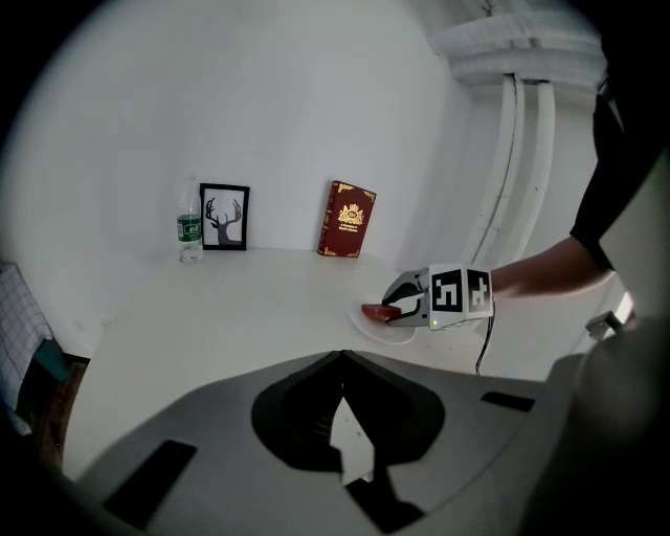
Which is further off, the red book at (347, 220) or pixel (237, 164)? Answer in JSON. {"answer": "red book at (347, 220)"}
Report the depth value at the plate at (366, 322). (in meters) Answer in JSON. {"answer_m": 0.304}
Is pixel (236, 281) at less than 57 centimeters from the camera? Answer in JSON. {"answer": true}
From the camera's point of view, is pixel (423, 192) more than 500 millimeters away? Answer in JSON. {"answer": true}
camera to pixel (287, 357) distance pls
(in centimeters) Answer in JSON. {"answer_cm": 20.4}
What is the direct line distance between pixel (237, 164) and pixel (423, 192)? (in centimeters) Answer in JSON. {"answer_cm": 81.9}
